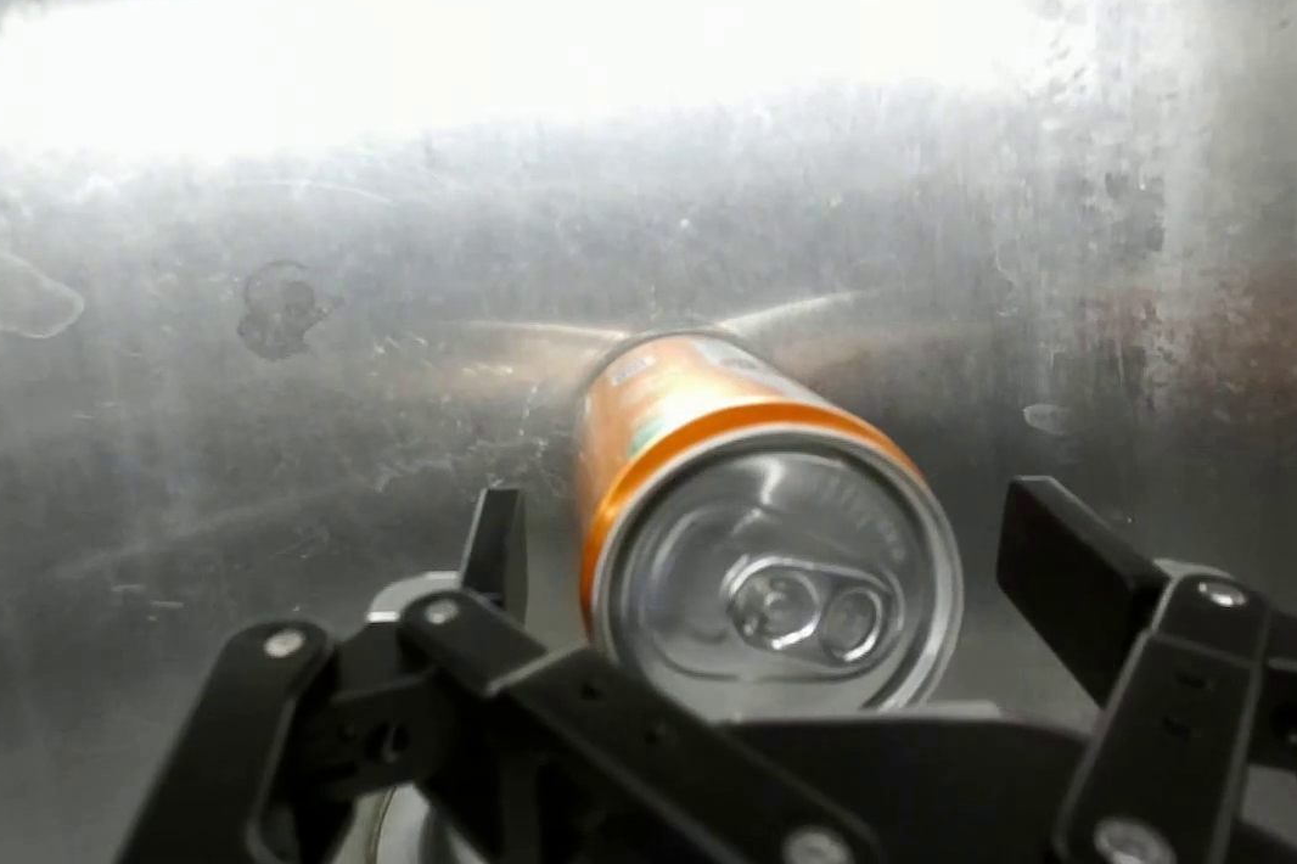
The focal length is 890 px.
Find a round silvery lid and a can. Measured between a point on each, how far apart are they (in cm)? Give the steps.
Round silvery lid: pixel (779, 612), depth: about 13.3 cm
Can: pixel (774, 557), depth: about 13.2 cm
Difference across the image: about 0.8 cm
Depth difference = 13.3 - 13.2 = 0.1 cm
Straight-line distance = sqrt(difference across the image^2 + depth difference^2) = sqrt(0.8^2 + 0.1^2) = 0.8 cm
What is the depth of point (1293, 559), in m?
0.231
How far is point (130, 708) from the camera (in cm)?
22.1
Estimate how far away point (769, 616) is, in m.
0.133
